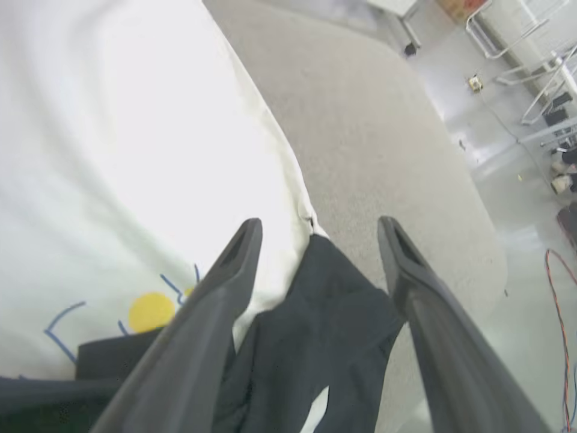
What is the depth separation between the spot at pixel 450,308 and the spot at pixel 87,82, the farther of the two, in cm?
Something like 13.1 cm.

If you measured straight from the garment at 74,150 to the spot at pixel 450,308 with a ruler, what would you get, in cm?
Looks like 21.1 cm.

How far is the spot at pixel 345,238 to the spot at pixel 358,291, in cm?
That's roughly 5.3 cm.

